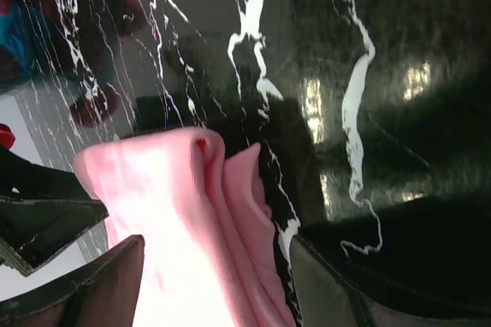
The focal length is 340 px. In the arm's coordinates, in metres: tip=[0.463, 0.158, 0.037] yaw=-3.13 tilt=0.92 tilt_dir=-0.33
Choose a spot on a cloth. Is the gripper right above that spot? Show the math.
Cloth: pixel (214, 322)
Going straight down, the gripper lands at: (227, 234)
Gap right in the picture ≈ -0.002 m
Gap up in the picture ≈ -0.059 m
Picture right, in the arm's axes = (cos(yaw), sin(yaw)) = (cos(-3.13), sin(-3.13)) = (-1.000, -0.012)
Picture up, in the arm's axes = (-sin(yaw), cos(yaw)) = (0.012, -1.000)
Move = gap right · picture right + gap up · picture up = -0.002 · (-1.000, -0.012) + (-0.059) · (0.012, -1.000) = (0.001, 0.059) m
New position = tip + move = (0.463, 0.158) + (0.001, 0.059) = (0.464, 0.217) m
Distance to move = √(0.001² + 0.059²) = 0.059 m
Lined up (within 0.02 m)? 0.059 ≥ 0.02, so no
